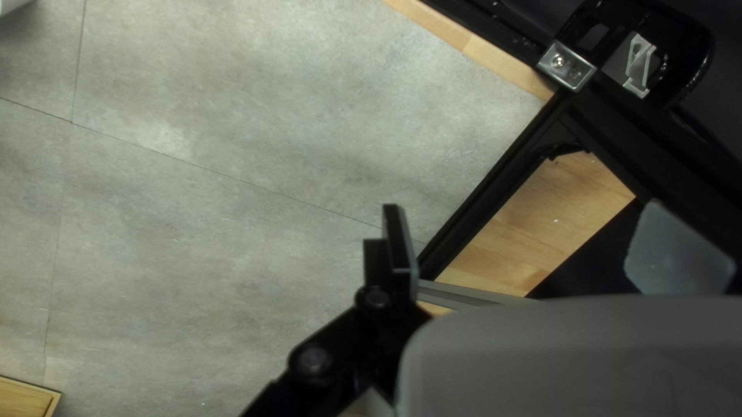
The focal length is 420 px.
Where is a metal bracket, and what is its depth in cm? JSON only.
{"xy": [566, 67], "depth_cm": 29.4}
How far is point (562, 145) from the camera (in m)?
0.306
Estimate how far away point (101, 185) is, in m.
0.328
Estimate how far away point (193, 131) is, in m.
0.307
